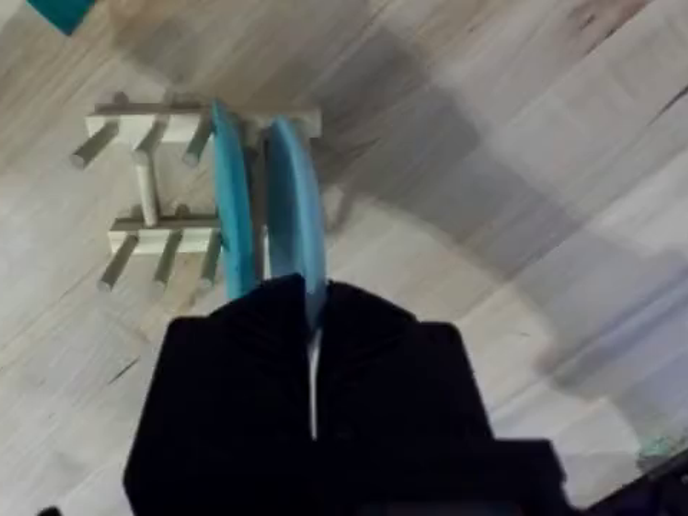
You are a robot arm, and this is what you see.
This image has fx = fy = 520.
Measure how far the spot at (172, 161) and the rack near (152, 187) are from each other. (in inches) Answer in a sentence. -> distance from the spot at (172, 161) to the rack near (152, 187) is roughly 0.7 inches
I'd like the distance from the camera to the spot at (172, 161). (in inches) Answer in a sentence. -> The depth at the spot at (172, 161) is 11.7 inches.
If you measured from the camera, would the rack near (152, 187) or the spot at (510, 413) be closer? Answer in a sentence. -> When the rack near (152, 187) and the spot at (510, 413) are compared by distance to the camera, the closer is the rack near (152, 187).
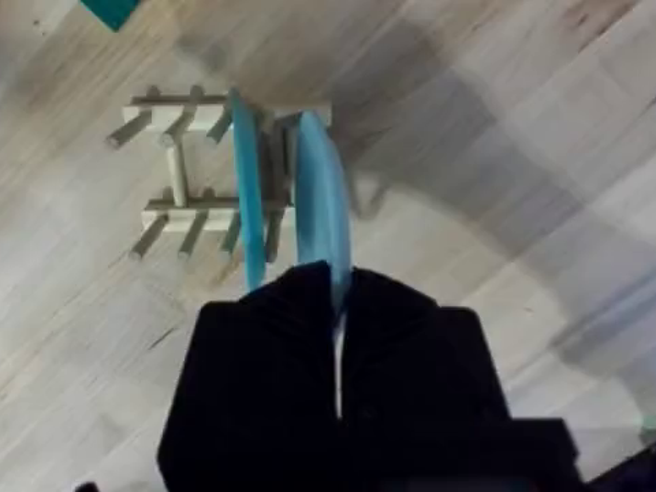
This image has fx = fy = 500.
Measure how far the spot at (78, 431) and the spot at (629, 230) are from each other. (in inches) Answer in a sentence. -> distance from the spot at (78, 431) to the spot at (629, 230) is roughly 18.3 inches
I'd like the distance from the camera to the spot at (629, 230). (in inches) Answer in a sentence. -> The depth at the spot at (629, 230) is 14.0 inches.
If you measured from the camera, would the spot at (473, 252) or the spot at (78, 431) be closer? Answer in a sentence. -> When the spot at (473, 252) and the spot at (78, 431) are compared by distance to the camera, the closer is the spot at (473, 252).
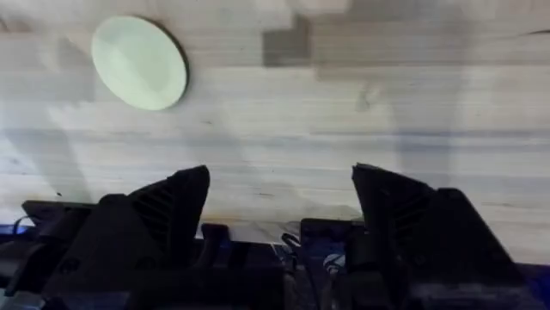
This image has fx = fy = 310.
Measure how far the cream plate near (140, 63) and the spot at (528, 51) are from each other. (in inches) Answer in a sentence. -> distance from the cream plate near (140, 63) to the spot at (528, 51) is roughly 16.5 inches
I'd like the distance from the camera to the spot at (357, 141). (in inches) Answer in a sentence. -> The depth at the spot at (357, 141) is 15.7 inches.
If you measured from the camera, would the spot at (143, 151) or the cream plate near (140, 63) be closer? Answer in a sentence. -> When the spot at (143, 151) and the cream plate near (140, 63) are compared by distance to the camera, the closer is the cream plate near (140, 63).
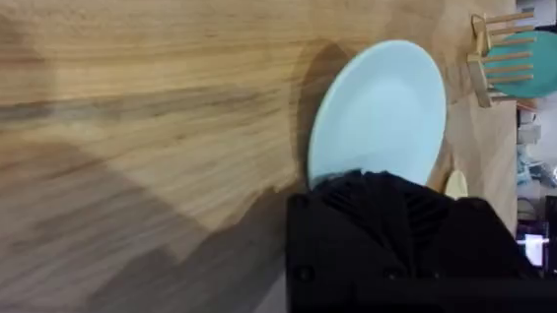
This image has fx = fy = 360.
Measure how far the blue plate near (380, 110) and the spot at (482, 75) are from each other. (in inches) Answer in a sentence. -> distance from the blue plate near (380, 110) to the spot at (482, 75) is roughly 15.6 inches
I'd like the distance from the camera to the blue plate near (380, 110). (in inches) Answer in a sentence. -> The depth at the blue plate near (380, 110) is 7.8 inches.
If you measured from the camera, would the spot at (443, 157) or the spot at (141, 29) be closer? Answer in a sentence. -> When the spot at (443, 157) and the spot at (141, 29) are compared by distance to the camera, the closer is the spot at (141, 29).
